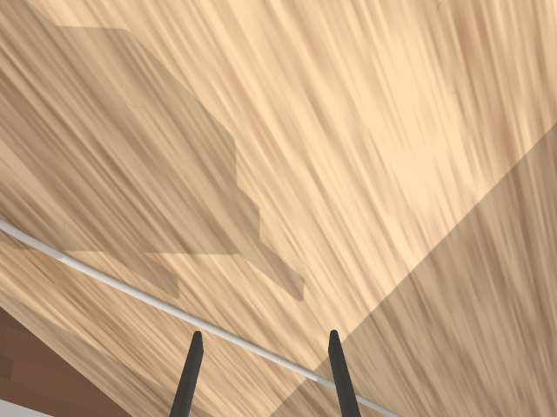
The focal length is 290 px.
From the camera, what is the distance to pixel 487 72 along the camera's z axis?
105 mm

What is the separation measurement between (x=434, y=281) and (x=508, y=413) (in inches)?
4.91

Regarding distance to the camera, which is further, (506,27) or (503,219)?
(503,219)

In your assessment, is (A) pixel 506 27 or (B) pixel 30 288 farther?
(B) pixel 30 288

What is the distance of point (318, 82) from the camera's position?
105 millimetres

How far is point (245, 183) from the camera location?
0.395ft

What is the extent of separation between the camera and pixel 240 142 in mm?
114

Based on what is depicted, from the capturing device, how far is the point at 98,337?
15.4 centimetres

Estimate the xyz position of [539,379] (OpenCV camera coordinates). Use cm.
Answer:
(15.4, 10.1, 17.0)

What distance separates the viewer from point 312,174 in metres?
0.12

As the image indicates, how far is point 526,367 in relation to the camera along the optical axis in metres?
0.17

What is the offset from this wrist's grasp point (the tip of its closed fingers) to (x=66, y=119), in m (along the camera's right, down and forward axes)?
(-0.075, -0.094, -0.019)

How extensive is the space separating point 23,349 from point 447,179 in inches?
9.06

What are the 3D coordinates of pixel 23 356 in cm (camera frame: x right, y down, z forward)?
(-14.0, 8.2, 15.9)

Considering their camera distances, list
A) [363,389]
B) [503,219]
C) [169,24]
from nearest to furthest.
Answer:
[169,24] → [503,219] → [363,389]

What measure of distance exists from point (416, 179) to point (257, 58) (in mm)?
79

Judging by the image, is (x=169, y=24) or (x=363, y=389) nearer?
(x=169, y=24)

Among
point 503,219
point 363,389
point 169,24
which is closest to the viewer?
point 169,24

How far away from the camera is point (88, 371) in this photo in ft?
0.54

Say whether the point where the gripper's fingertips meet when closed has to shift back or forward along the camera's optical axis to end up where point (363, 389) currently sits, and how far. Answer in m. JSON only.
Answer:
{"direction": "forward", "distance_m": 0.043}

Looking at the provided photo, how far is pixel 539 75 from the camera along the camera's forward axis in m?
0.10

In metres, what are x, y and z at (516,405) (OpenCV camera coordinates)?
(0.148, 0.123, 0.179)

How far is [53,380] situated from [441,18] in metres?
0.26

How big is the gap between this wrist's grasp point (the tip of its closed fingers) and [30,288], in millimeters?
118

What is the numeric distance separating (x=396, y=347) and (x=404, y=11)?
0.16 meters

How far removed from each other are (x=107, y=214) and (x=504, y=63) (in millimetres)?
166

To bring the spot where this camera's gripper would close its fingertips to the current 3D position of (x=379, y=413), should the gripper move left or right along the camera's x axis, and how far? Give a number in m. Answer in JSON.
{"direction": "right", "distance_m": 0.069}
